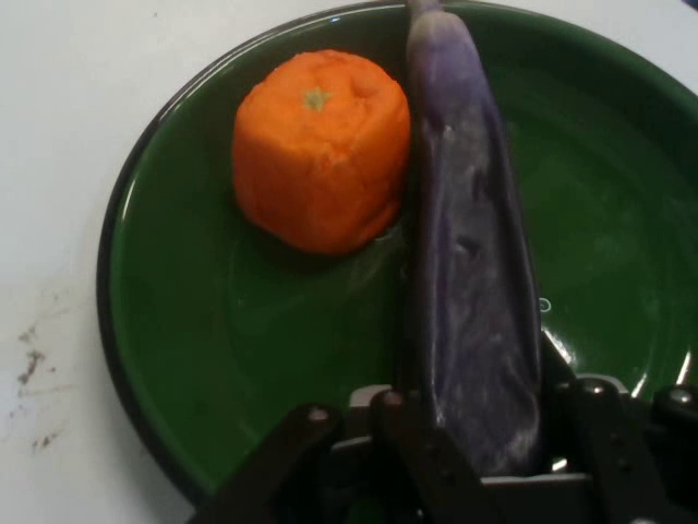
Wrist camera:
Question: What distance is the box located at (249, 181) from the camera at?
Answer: I can't spot any box.

Question: I'm trying to tell which is farther from the camera, the point at (168, 370) or the point at (538, 111).
Answer: the point at (538, 111)

Question: how far away is the point at (219, 179) from the camera in this shot
Answer: 9.9 inches

Question: Locate a green plate and estimate the distance from the camera (inches).
Answer: (218, 326), 8.9 inches

Question: What's the camera depth reading for the orange located at (320, 146)?
Answer: 8.3 inches

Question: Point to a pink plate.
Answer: I don't see any pink plate in this image.

